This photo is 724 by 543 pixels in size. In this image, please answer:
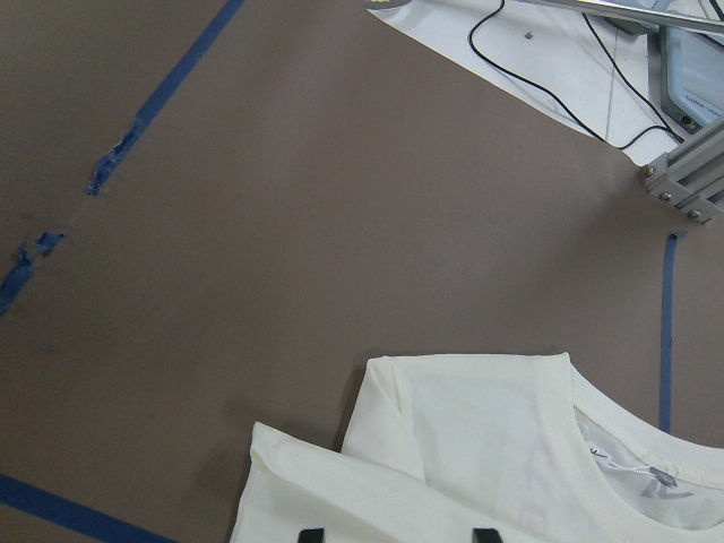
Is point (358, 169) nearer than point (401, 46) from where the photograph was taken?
Yes

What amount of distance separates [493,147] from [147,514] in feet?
1.107

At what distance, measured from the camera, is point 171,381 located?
0.855 ft

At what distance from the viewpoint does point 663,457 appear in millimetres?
347

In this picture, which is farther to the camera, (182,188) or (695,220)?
(695,220)

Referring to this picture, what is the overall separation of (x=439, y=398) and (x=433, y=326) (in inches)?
1.76

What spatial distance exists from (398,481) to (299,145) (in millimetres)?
215

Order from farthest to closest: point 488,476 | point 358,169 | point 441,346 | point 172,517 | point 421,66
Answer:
point 421,66 → point 358,169 → point 441,346 → point 488,476 → point 172,517

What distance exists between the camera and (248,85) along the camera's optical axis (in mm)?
353

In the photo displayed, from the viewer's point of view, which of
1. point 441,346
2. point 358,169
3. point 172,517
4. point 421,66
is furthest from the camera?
point 421,66

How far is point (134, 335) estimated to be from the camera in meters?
0.263

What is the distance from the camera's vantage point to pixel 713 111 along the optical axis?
0.711 metres

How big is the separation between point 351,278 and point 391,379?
6.5 centimetres

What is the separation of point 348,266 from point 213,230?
83 mm

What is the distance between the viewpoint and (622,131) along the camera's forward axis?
65.7 centimetres

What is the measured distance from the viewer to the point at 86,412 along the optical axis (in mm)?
243

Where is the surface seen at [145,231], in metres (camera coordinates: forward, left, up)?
(0.287, 0.119, 0.024)

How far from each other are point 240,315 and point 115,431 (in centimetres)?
8.2

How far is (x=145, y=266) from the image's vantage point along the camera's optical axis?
11.00 inches

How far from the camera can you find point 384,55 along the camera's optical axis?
1.347ft

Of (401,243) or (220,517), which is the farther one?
(401,243)

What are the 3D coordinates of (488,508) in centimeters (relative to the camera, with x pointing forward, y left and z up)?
(29.0, -6.9, -12.9)

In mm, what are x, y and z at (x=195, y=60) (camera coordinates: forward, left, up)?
(346, 110, 141)
